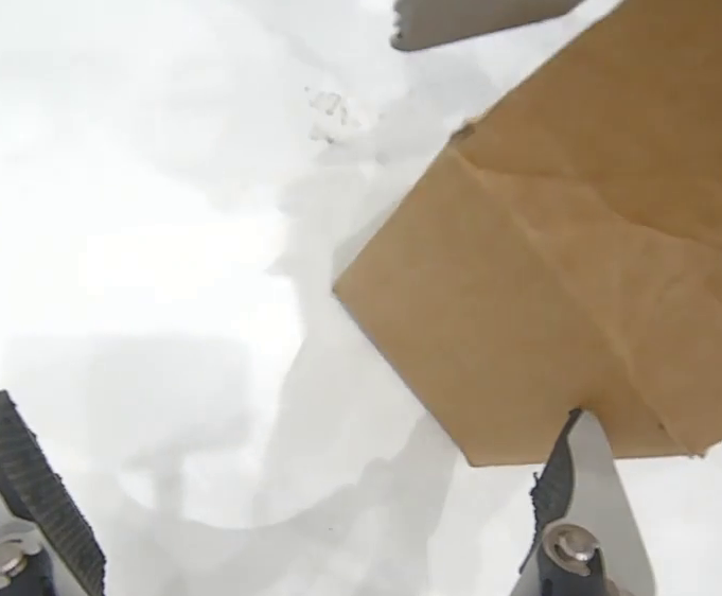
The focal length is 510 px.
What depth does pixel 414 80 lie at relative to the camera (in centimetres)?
23.0

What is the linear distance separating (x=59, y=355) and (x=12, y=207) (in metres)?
0.050

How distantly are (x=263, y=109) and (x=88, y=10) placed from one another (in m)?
0.071

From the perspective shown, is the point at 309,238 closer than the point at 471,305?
No

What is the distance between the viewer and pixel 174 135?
0.184 m

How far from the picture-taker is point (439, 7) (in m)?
0.125

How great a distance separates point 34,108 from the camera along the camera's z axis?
0.170m

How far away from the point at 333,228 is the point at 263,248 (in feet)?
0.090

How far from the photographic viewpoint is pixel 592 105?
89mm

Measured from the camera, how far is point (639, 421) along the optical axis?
113 millimetres

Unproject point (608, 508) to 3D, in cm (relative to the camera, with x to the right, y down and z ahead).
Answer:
(4.6, 3.8, 9.1)

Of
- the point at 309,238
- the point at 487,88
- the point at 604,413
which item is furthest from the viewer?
the point at 487,88

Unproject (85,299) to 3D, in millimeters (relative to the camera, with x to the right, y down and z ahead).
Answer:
(-85, 0, 153)

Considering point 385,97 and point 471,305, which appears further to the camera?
point 385,97

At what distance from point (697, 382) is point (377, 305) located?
8.7 cm

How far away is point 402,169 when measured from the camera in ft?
0.694

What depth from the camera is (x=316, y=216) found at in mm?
191

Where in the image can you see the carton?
[703,199]
